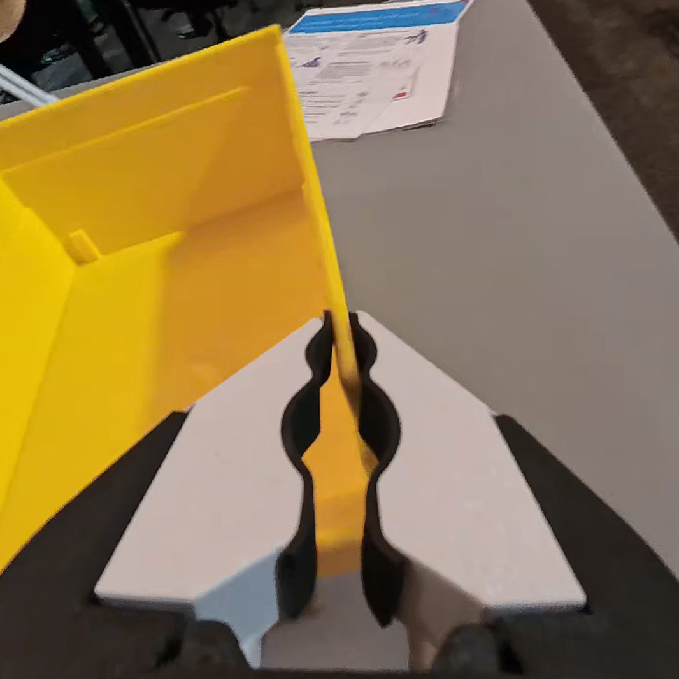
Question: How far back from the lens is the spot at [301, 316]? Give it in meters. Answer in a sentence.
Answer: The spot at [301, 316] has a depth from the camera of 0.280 meters.

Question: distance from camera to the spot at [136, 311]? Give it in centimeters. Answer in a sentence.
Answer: In this image, the depth of the spot at [136, 311] is roughly 32.7 centimeters.

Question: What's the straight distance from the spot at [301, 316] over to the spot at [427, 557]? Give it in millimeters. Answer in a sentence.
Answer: The spot at [301, 316] and the spot at [427, 557] are 219 millimeters apart.

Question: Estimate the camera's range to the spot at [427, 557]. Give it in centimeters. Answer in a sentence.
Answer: The distance between the lens and the spot at [427, 557] is 6.8 centimeters.

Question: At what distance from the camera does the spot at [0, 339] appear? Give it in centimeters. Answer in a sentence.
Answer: The depth of the spot at [0, 339] is 28.2 centimeters.

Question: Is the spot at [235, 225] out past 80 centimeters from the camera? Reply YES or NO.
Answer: NO

